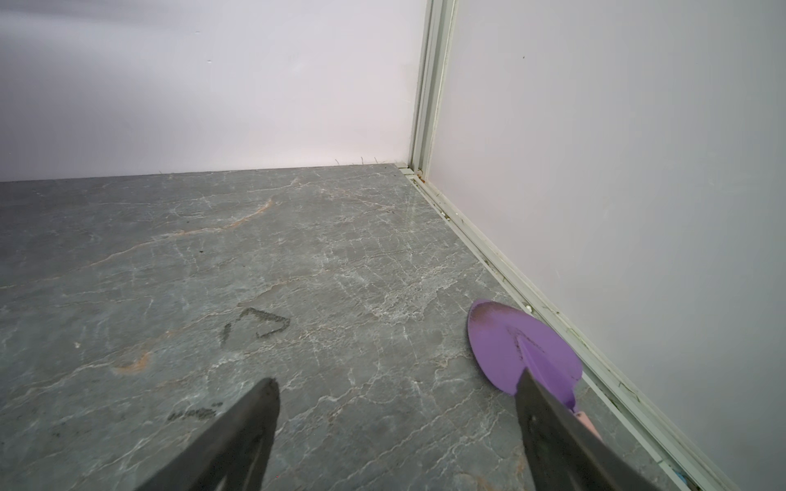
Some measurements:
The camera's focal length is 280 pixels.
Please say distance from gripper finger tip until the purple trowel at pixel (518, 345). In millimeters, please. 149
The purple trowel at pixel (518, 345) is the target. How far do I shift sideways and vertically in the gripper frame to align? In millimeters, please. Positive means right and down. (93, 75)
